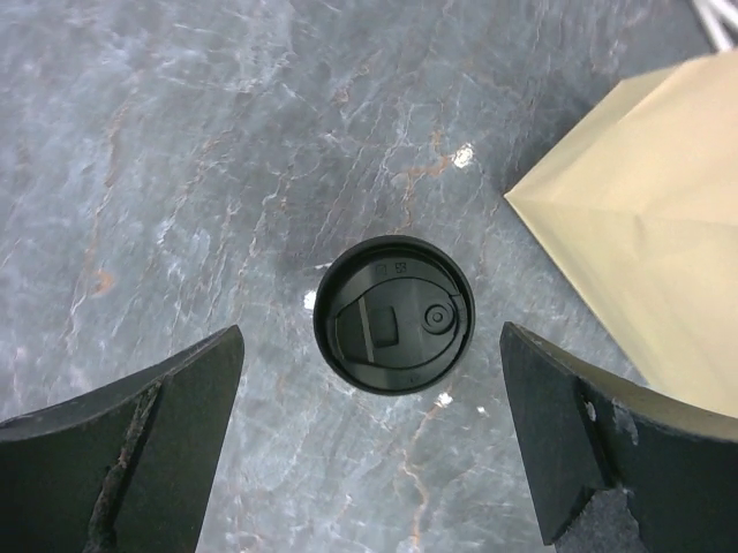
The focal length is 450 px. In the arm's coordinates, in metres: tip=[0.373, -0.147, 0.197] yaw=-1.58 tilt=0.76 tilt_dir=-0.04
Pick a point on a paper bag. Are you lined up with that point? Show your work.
Paper bag: at (629, 204)
Going straight down, the gripper lands at: (367, 294)
Offset right in the picture ≈ 0.114 m
Offset up in the picture ≈ 0.044 m
Picture right, in the arm's axes = (cos(yaw), sin(yaw)) = (cos(-1.58), sin(-1.58)) = (-0.009, -1.000)
Picture up, in the arm's axes = (-sin(yaw), cos(yaw)) = (1.000, -0.009)
Move = offset right * picture right + offset up * picture up = 0.114 * (-0.009, -1.000) + 0.044 * (1.000, -0.009) = (0.043, -0.114) m
Target = tip + move = (0.373, -0.147) + (0.043, -0.114) = (0.416, -0.261) m
Distance to move = sqrt(0.043^2 + (-0.114)^2) = 0.122 m
Lined up (within 0.02 m)? 0.122 >= 0.02, so no
